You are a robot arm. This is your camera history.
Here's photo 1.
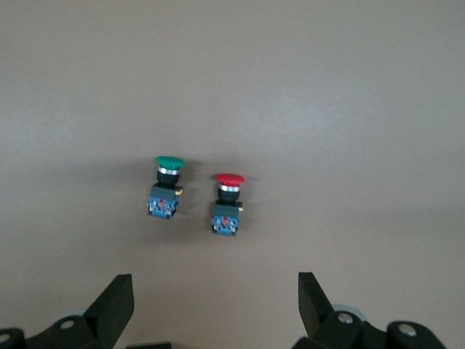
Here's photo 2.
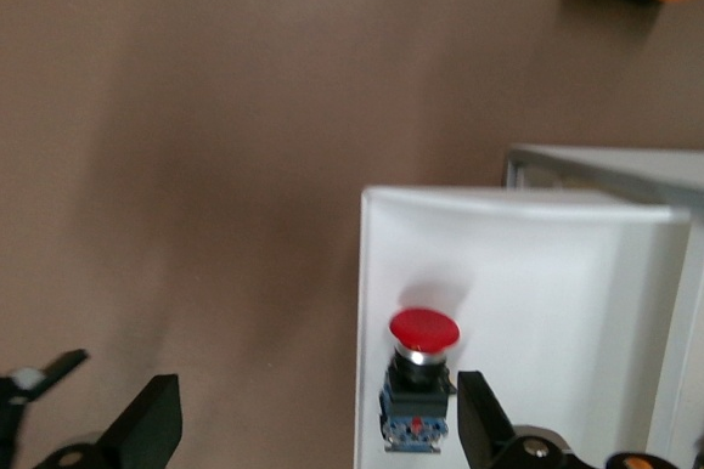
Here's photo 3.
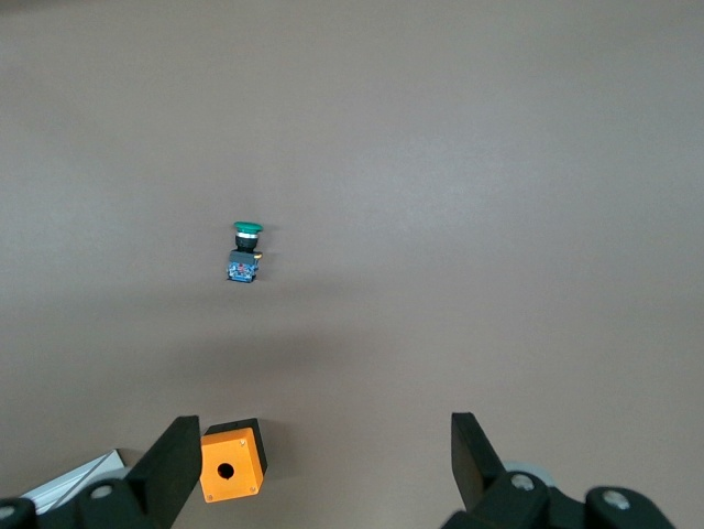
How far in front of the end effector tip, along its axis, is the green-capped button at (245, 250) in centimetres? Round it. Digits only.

41

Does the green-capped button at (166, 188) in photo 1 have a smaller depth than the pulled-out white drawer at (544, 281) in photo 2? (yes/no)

No.

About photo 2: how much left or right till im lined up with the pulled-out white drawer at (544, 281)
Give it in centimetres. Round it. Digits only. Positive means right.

12

